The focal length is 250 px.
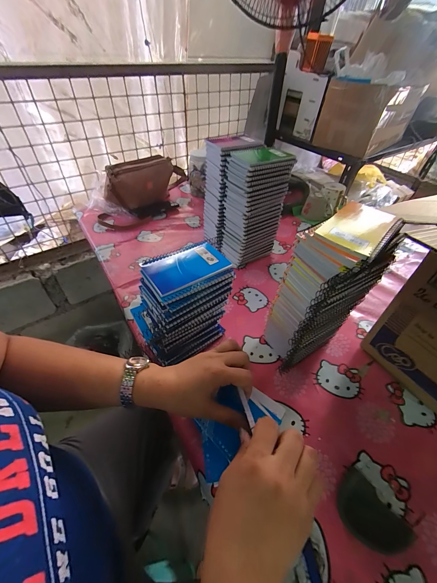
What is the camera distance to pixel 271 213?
2.170 feet

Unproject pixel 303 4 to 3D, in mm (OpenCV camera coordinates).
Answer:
(217, -731, 630)

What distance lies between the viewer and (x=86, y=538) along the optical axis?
25.0 cm

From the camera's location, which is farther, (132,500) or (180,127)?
(180,127)

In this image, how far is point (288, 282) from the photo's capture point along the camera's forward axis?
0.426m

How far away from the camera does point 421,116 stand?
1149 millimetres

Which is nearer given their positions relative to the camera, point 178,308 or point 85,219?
point 178,308

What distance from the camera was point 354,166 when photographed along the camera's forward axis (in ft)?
3.073

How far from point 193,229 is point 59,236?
0.555m

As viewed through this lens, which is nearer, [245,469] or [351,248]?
[245,469]

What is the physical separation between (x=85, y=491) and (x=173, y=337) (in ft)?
0.732

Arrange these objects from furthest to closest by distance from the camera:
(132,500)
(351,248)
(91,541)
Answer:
(132,500), (351,248), (91,541)

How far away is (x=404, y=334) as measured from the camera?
1.474 ft

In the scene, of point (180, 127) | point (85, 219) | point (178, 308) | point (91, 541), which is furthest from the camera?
point (180, 127)

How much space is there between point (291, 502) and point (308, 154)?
169.2 centimetres

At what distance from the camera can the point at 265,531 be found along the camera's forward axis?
19.8cm

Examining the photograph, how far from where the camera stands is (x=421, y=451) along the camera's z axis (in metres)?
0.414

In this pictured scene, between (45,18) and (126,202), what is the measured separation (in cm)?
127.4

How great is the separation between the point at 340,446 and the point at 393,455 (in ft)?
0.268

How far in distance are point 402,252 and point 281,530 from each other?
33.43 inches

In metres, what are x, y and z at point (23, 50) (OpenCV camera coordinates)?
(-1.023, -1.263, 1.302)

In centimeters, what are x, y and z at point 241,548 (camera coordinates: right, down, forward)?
(1.7, 19.1, 19.2)

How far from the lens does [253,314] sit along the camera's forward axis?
60.8 cm
